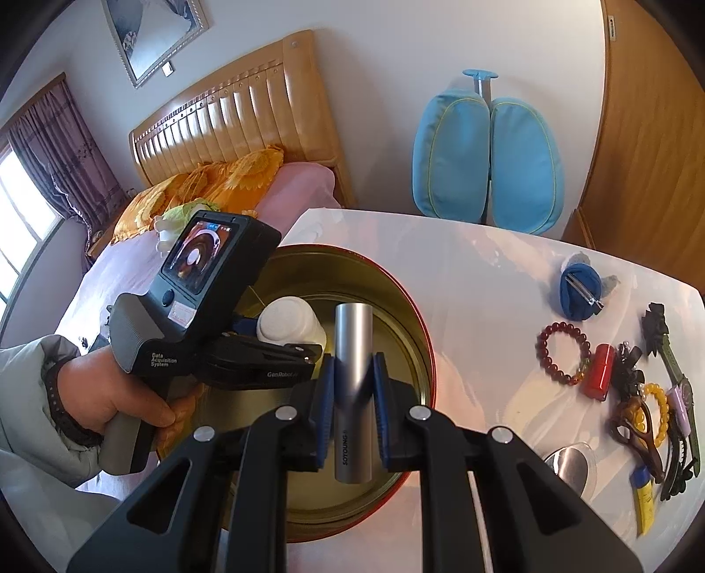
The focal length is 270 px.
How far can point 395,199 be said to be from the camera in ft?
4.040

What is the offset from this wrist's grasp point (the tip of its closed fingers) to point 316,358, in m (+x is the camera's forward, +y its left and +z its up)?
(0.104, 0.036, -0.021)

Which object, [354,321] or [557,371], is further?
[557,371]

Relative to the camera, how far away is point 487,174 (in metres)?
0.616

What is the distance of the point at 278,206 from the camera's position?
87.6 cm

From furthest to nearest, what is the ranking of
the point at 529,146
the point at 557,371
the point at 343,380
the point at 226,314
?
the point at 529,146, the point at 557,371, the point at 226,314, the point at 343,380

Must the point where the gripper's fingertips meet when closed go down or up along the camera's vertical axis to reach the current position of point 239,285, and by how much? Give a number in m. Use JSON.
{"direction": "up", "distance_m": 0.041}

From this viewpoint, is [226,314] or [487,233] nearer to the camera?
[226,314]

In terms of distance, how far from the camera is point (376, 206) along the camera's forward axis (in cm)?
130.7

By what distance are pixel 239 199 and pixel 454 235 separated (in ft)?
2.720

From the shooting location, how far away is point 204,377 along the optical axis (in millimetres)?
128

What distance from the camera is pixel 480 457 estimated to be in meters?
0.061

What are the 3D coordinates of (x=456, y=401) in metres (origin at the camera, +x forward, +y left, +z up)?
(0.222, -0.093, -0.100)

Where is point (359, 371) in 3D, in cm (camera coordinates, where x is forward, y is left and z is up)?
(11.1, -0.2, -3.3)

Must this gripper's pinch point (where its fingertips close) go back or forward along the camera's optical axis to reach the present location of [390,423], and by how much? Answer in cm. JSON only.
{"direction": "back", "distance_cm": 5.6}

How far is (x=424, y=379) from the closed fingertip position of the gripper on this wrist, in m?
0.130

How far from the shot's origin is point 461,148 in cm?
57.5

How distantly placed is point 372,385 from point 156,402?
118mm

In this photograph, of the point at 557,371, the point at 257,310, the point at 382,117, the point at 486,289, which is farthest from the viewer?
the point at 382,117

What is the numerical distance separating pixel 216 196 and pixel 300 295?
35.72 inches

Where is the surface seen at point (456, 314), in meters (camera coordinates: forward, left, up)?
(0.275, -0.108, -0.023)

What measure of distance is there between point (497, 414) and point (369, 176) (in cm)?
117.0

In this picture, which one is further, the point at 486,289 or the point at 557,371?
the point at 486,289

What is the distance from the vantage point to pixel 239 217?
0.145 metres

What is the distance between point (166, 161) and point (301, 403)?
78.98 inches

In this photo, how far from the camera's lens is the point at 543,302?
25.7 cm

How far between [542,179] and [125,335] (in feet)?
2.619
